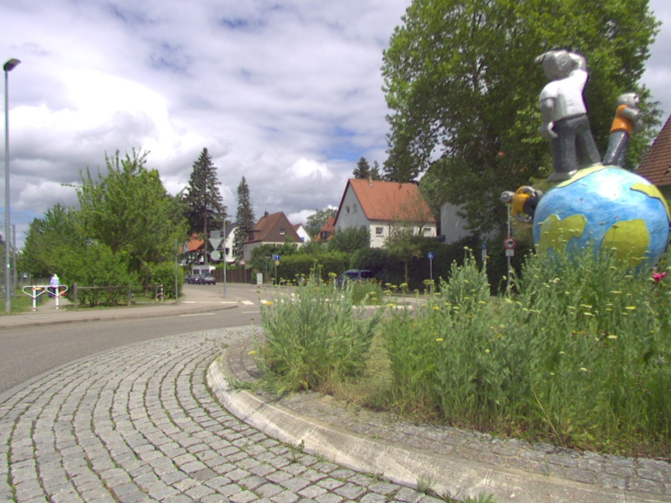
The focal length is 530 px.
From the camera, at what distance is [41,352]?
9.97 metres

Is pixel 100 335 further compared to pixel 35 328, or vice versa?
pixel 35 328

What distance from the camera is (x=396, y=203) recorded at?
6185 centimetres

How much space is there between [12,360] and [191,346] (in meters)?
3.08

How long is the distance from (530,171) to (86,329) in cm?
2822

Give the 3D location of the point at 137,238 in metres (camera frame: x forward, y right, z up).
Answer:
(22.69, -8.69, 0.56)

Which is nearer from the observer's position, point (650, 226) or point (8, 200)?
point (650, 226)

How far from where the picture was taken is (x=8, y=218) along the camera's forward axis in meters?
17.1

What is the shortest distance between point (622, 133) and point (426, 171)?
31.7 meters

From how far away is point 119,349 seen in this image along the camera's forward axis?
394 inches

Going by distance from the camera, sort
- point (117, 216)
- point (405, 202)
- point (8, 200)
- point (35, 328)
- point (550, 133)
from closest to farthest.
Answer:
point (550, 133), point (35, 328), point (8, 200), point (117, 216), point (405, 202)

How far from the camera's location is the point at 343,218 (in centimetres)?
6222

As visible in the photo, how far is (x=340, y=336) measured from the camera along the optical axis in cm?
555

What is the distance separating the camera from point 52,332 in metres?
13.8

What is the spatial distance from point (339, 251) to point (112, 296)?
35.7 m

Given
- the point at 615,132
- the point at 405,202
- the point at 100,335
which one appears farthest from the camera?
the point at 405,202

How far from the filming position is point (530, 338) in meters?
4.78

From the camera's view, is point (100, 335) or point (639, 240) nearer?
point (639, 240)

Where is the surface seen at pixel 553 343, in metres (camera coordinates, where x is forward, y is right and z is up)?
(4.59, 1.86, -0.77)

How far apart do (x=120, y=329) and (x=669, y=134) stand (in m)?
32.2

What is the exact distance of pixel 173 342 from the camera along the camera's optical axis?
1074cm

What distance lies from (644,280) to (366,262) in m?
38.8

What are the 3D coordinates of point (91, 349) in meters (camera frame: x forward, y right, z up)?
(10.28, -4.89, -1.91)
